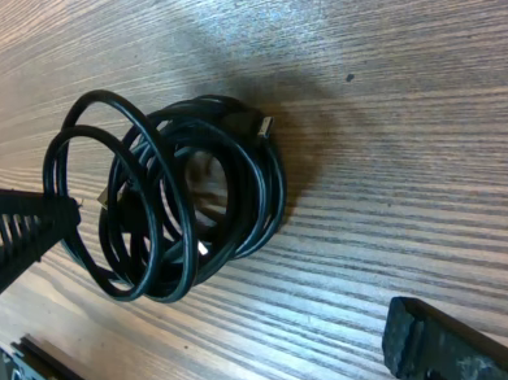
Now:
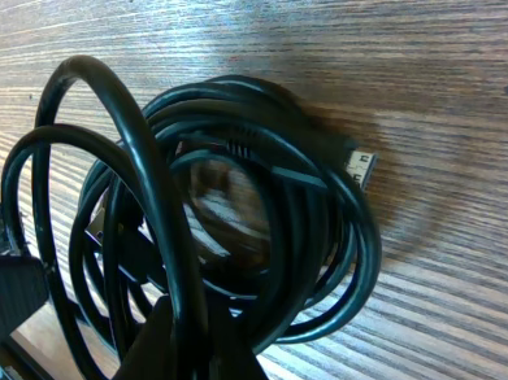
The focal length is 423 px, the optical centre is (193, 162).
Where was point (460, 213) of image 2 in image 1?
[340, 157]
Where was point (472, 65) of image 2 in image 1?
[328, 68]
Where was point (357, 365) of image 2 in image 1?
[306, 281]
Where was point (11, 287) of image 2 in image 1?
moved
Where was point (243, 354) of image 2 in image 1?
on the gripper
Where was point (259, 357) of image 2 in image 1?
[246, 299]
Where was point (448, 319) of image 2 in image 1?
[349, 229]
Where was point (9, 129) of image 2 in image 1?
hidden
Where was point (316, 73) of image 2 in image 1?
[251, 86]
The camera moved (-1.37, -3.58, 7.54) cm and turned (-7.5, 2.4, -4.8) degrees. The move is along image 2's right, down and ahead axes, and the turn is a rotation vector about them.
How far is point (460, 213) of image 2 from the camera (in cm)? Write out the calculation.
Same point in image 1: (340, 157)
Lens distortion: small
With the camera's turn undone = (340, 157) rotated by (7.5, -2.4, 4.8) degrees = (324, 113)
Disparity in x = 324 - 460 = -136 px
Pixels from centre = 324 - 193 = 131 px
Depth = (focal length × move right - pixels from centre × move ahead) / disparity = (423 × (-1.37) - 131 × 7.54) / (-136) = (-579.51 - 987.74) / (-136) = -1567.25 / (-136) = 11.5 cm
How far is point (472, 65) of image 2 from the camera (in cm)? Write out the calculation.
Same point in image 1: (328, 68)
Lens distortion: small
With the camera's turn undone = (328, 68) rotated by (7.5, -2.4, 4.8) degrees = (323, 21)
Disparity in x = 323 - 472 = -149 px
Pixels from centre = 323 - 193 = 130 px
Depth = (focal length × move right - pixels from centre × move ahead) / disparity = (423 × (-1.37) - 130 × 7.54) / (-149) = (-579.51 - 980.2) / (-149) = -1559.71 / (-149) = 10.5 cm
